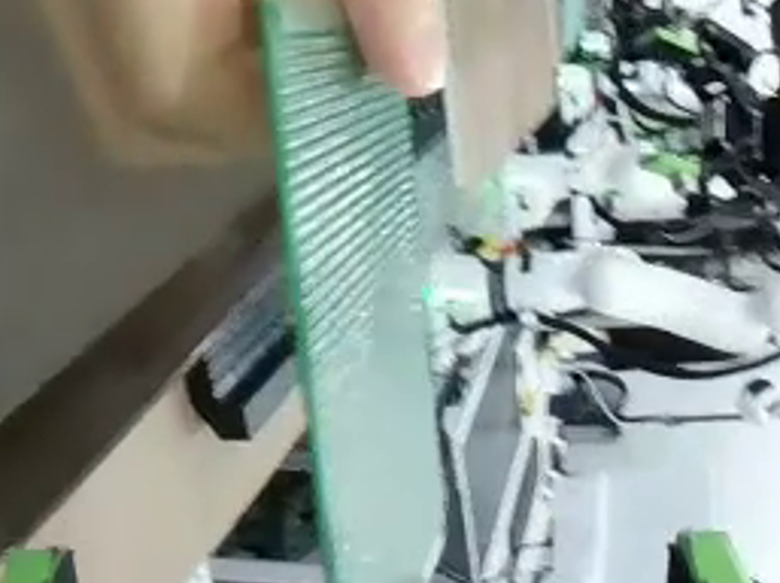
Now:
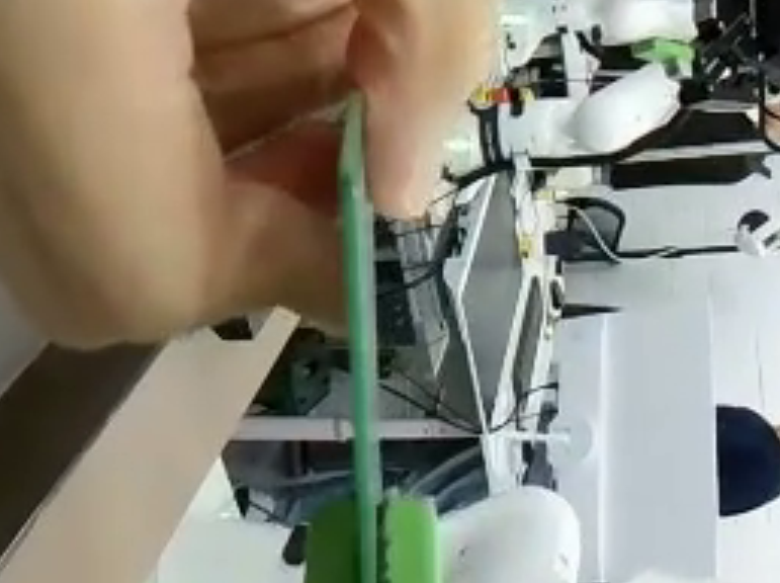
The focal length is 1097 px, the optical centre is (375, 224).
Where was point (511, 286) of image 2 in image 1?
[510, 445]
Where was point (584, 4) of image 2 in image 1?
[596, 168]
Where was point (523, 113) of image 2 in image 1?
[531, 270]
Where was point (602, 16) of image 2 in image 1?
[615, 181]
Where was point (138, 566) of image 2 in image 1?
out of view
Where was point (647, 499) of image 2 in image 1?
out of view
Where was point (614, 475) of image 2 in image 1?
out of view
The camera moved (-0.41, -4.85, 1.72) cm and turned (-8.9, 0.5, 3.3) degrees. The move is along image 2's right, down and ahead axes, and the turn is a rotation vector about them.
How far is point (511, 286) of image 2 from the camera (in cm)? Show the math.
Same point in image 1: (510, 445)
Lens distortion: small
Corrected for the turn = (510, 445) rotated by (8.9, -0.5, -3.3) degrees = (505, 264)
Shift in y = 264 − 286 = -22 px
Pixels from centre = 264 − 224 = 40 px
Depth = (focal length × move down − pixels from centre × move ahead) ÷ shift = (1097 × (-4.85) − 40 × 1.72) ÷ (-22) = (-5320.45 − 68.8) ÷ (-22) = -5389.25 ÷ (-22) = 245.0 cm
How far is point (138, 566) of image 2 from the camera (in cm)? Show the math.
Same point in image 1: out of view, so can't triangulate
Estimated depth ≈ 75.0 cm
